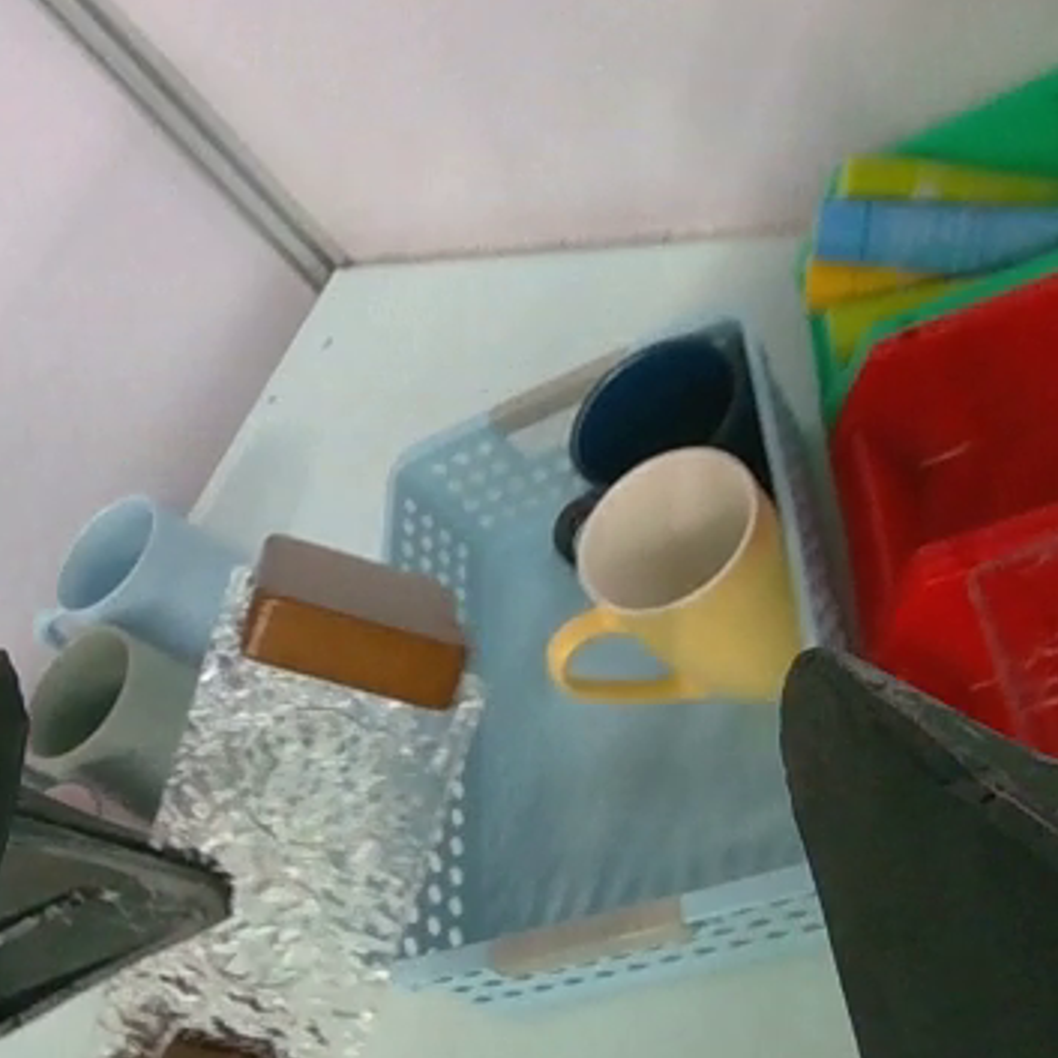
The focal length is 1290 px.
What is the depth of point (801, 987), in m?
0.50
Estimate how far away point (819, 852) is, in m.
0.14
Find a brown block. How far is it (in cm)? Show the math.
Location: (352, 624)
Opposite edges: (253, 593), (467, 654)
Size in the image = √((467 - 253)² + (654 - 593)²) = 223 px
True size ≈ 5.8 cm
Depth = focal length × true size / size in the image = 1290 × 5.8 / 223 = 33.6 cm
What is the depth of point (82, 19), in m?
0.92
